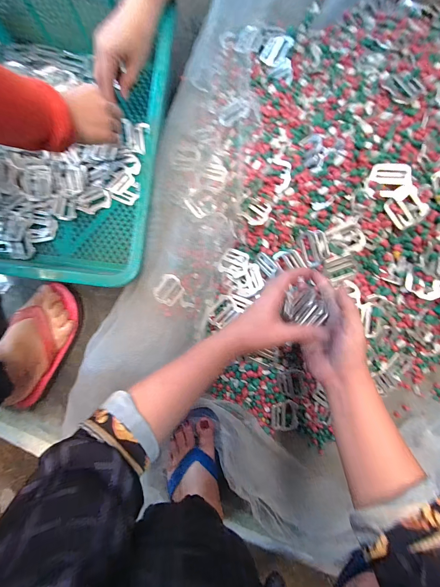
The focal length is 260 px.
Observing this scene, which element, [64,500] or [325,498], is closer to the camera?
[64,500]

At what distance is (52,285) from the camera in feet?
1.543

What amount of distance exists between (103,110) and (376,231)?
44.5 centimetres

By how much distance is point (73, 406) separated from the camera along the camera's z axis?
405 mm

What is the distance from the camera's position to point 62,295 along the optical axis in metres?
0.468

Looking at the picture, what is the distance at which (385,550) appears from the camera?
0.757 feet

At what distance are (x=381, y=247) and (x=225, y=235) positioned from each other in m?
0.257

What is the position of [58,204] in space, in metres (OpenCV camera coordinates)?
(-0.311, -0.171, 0.495)

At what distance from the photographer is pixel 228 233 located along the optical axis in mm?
475

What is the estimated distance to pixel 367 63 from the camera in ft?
1.385

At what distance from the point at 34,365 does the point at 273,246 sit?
454 mm

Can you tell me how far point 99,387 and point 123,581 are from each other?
27.5cm

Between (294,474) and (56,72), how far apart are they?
872 millimetres

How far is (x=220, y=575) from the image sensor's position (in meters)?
0.178

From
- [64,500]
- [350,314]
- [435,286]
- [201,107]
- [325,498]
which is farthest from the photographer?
[201,107]

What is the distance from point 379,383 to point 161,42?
66.3 cm

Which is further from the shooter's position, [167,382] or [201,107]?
[201,107]

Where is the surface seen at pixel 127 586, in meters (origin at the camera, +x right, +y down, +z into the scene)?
(-0.053, 0.169, 0.149)

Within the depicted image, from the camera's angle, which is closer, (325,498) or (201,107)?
(325,498)

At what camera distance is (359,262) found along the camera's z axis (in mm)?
425

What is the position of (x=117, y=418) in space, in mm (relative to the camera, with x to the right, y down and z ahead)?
(-105, 128, 265)

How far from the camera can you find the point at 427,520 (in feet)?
0.738

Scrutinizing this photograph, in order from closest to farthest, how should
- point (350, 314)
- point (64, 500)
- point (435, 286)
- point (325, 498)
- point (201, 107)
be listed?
point (64, 500) → point (350, 314) → point (435, 286) → point (325, 498) → point (201, 107)
